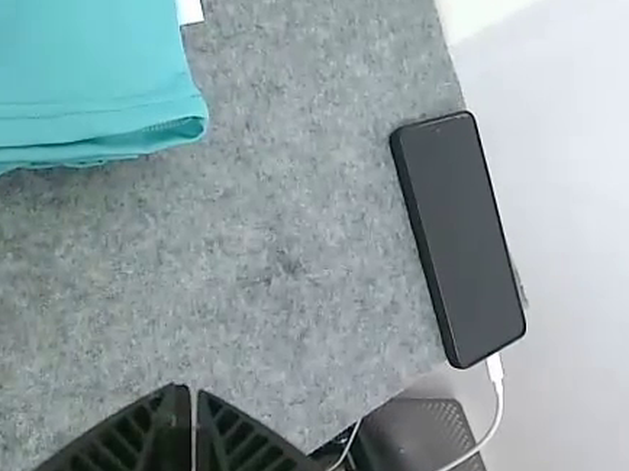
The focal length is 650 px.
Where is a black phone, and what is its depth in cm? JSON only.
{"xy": [460, 238], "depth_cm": 44.3}
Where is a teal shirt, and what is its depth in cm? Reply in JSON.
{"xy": [23, 52], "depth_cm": 26.3}
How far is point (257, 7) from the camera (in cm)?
37.1
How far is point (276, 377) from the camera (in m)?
0.360
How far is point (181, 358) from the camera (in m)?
0.329
